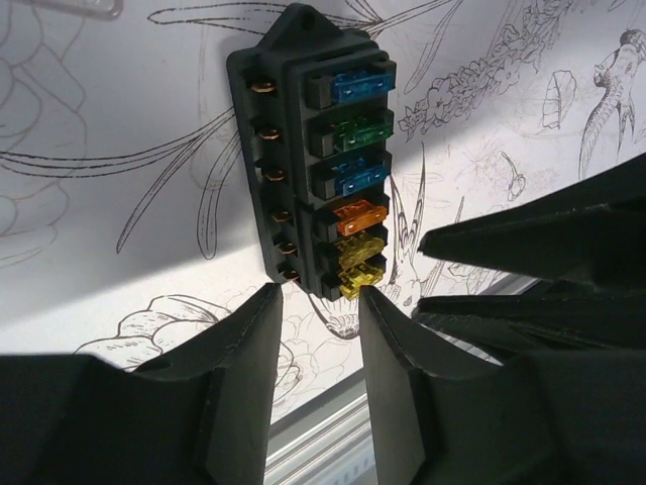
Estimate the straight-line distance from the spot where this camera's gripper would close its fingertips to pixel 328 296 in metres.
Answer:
0.011

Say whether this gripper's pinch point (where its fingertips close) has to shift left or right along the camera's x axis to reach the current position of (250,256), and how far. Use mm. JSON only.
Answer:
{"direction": "left", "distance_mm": 24}

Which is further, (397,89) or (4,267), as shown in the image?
(397,89)

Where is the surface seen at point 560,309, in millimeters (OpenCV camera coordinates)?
(74, 20, 122)

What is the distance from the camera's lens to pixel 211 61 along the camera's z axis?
0.120 metres

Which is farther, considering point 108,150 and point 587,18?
point 587,18

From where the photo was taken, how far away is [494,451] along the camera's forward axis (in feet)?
0.137

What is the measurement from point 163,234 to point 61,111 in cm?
4.9

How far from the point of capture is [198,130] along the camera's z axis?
0.128m

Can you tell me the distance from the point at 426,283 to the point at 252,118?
18.0cm

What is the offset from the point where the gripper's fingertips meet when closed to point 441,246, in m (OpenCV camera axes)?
(0.055, -0.017, 0.014)

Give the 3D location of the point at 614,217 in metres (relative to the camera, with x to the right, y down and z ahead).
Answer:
(0.097, -0.009, 0.130)

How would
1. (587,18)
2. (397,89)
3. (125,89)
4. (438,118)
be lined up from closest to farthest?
(125,89), (397,89), (438,118), (587,18)

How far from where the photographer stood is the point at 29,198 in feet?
0.361

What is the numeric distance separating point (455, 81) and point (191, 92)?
4.96 inches

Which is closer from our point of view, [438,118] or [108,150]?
[108,150]

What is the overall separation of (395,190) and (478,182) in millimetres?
74

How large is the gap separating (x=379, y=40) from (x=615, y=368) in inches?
5.77

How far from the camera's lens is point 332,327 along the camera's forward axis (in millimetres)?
229

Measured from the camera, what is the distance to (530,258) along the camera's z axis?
0.158m

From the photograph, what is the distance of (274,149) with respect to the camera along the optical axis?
13.2cm

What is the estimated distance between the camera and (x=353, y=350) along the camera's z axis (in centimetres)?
25.5

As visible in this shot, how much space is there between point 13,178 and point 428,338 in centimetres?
11.6

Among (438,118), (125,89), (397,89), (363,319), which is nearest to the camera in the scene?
(125,89)

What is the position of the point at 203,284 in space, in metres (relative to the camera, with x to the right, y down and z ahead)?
(-0.049, 0.016, 0.160)

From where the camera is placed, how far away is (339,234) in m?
0.142

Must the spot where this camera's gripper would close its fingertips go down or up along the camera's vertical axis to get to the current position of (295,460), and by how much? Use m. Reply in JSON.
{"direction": "down", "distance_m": 0.138}
